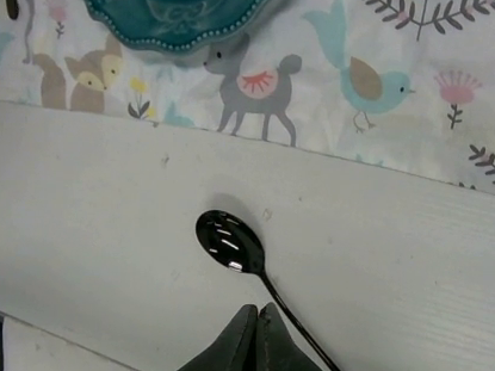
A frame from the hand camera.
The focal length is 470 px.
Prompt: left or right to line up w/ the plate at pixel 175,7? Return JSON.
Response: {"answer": "left"}

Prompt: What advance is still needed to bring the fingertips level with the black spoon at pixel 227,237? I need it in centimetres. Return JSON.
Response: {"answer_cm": 12.9}

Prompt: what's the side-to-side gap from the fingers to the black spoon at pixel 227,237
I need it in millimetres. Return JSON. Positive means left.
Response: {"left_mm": 26}

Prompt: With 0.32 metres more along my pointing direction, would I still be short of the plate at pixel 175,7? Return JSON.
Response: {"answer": false}

